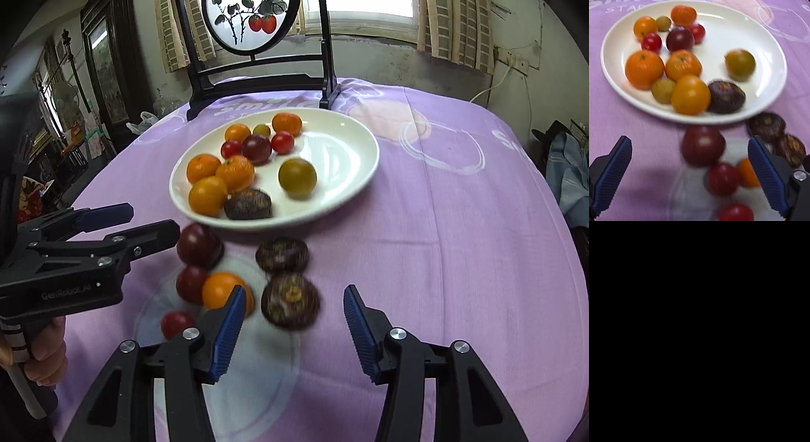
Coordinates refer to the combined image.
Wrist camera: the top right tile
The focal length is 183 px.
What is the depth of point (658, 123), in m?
0.19
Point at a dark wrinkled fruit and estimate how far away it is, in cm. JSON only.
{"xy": [726, 96], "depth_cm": 18.1}
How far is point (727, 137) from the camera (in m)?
0.19
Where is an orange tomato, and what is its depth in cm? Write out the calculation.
Location: (690, 94)
Edge pixels: (686, 115), (696, 76)
Span in pixels = √((696 - 686)² + (115 - 76)²) = 40 px
True span ≈ 3.7 cm
Distance = focal length · true span / span in pixels = 183 · 3.7 / 40 = 16.9 cm
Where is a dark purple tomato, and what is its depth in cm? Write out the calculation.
Location: (703, 146)
Edge pixels: (680, 143), (724, 150)
Span in pixels = √((724 - 680)² + (150 - 143)²) = 45 px
True span ≈ 3.9 cm
Distance = focal length · true span / span in pixels = 183 · 3.9 / 45 = 15.9 cm
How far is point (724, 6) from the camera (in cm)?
30.9
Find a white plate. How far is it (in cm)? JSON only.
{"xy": [769, 51], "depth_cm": 25.9}
